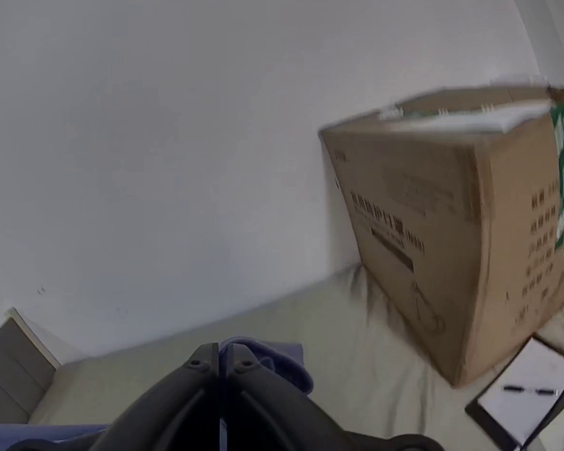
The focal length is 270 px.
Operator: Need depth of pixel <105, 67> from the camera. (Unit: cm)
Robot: 63.5
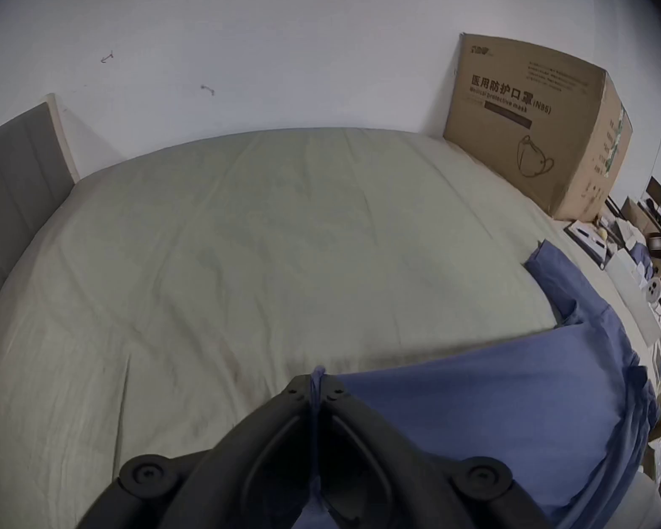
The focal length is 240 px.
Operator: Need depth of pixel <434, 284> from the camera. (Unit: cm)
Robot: 26.8
